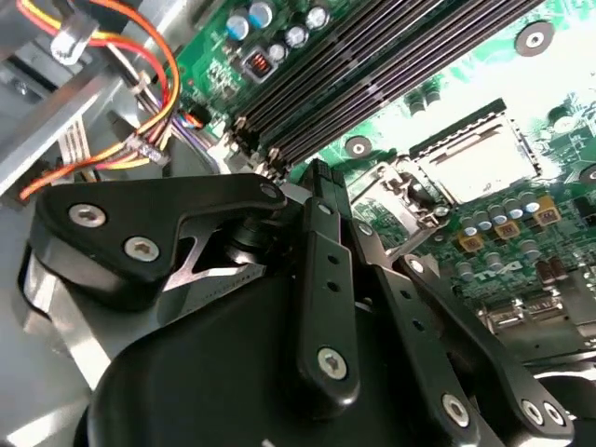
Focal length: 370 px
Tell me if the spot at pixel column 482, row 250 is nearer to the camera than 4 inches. No.
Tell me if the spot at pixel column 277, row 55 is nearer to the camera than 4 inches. No.
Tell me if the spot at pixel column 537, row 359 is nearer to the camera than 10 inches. Yes.
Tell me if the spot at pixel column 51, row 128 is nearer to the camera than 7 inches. Yes.
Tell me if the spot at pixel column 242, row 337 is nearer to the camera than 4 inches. Yes.
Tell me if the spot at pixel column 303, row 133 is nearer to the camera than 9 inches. Yes.
